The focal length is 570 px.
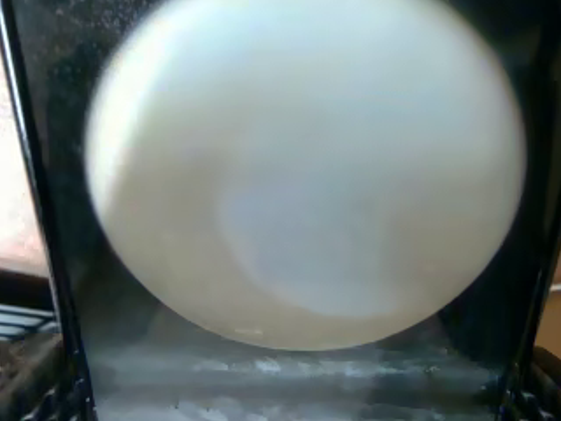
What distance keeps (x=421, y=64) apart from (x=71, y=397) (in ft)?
0.23

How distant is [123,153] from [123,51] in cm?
1.3

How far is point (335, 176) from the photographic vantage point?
74 millimetres

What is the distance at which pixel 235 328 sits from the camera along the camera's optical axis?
0.09 meters

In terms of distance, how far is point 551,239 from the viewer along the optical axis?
0.08m

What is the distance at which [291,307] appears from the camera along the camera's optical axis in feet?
0.27

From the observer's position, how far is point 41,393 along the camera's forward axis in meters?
0.08

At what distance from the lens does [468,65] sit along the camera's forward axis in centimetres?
6.8

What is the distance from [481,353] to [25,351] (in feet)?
1.40

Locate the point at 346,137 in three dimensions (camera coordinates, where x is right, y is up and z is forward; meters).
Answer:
(0.008, 0.009, 0.072)

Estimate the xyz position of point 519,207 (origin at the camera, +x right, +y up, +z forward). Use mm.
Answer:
(33, 0, 77)

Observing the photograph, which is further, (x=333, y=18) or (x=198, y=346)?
(x=198, y=346)

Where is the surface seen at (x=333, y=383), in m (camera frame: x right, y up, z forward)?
(0.009, -0.027, 0.092)

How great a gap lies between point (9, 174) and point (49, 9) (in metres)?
0.24

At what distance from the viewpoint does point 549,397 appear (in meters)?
0.08

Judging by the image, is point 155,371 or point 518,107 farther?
point 155,371

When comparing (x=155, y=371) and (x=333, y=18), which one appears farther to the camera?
(x=155, y=371)

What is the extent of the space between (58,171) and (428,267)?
0.172ft

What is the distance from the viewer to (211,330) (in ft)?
0.28

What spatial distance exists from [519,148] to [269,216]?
3.4 cm

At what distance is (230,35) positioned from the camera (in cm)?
6.8
